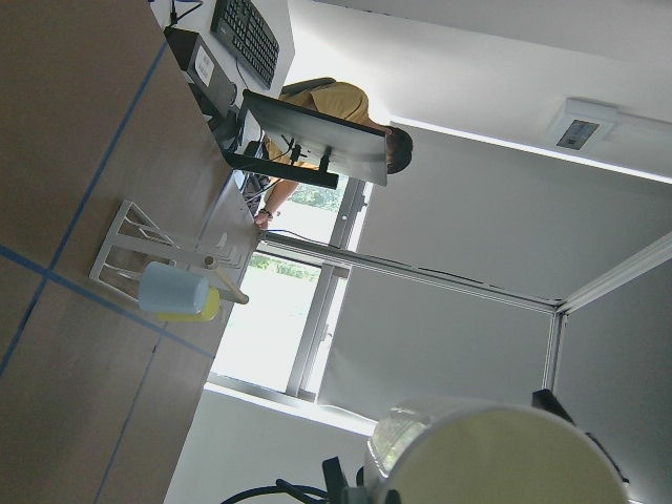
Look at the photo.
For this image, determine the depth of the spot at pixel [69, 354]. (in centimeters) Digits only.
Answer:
72.6
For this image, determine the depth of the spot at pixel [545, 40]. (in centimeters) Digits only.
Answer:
209.1
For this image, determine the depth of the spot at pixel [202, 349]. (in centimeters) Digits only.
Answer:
127.1
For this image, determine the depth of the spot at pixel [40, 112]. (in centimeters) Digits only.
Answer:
55.9
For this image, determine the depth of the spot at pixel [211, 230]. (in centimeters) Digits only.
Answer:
113.5
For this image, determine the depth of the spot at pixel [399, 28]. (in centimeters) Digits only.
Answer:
225.7
